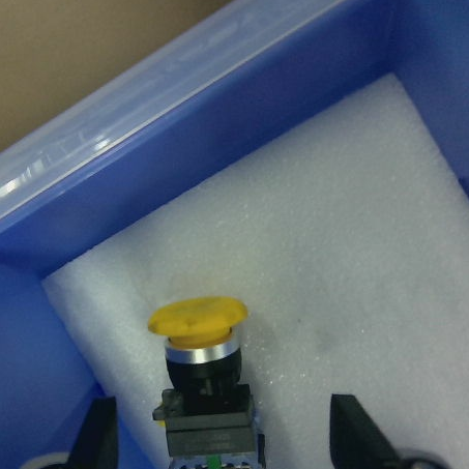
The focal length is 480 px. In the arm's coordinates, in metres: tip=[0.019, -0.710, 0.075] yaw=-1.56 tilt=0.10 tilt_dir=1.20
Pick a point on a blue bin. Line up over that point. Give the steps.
Blue bin: pixel (2, 388)
Spot straight below the gripper: (222, 395)
Offset right in the picture ≈ -0.069 m
Offset up in the picture ≈ 0.014 m
Picture right, in the arm's axes = (cos(yaw), sin(yaw)) = (cos(-1.56), sin(-1.56)) = (0.011, -1.000)
Picture up, in the arm's axes = (-sin(yaw), cos(yaw)) = (1.000, 0.011)
Move = offset right × picture right + offset up × picture up = -0.069 × (0.011, -1.000) + 0.014 × (1.000, 0.011) = (0.013, 0.069) m
Goal = tip + move = (0.019, -0.710) + (0.013, 0.069) = (0.032, -0.641) m
Distance to move = √(0.013² + 0.069²) = 0.070 m
Lined up before moving (within 0.02 m)? 0.070 ≥ 0.02, so no
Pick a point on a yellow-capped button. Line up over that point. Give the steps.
Yellow-capped button: pixel (198, 322)
Spot straight below the gripper: (222, 395)
Offset right in the picture ≈ -0.009 m
Offset up in the picture ≈ 0.028 m
Picture right, in the arm's axes = (cos(yaw), sin(yaw)) = (cos(-1.56), sin(-1.56)) = (0.011, -1.000)
Picture up, in the arm's axes = (-sin(yaw), cos(yaw)) = (1.000, 0.011)
Move = offset right × picture right + offset up × picture up = -0.009 × (0.011, -1.000) + 0.028 × (1.000, 0.011) = (0.028, 0.009) m
Goal = tip + move = (0.019, -0.710) + (0.028, 0.009) = (0.047, -0.701) m
Distance to move = √(0.028² + 0.009²) = 0.029 m
Lined up before moving (within 0.02 m)? 0.029 ≥ 0.02, so no
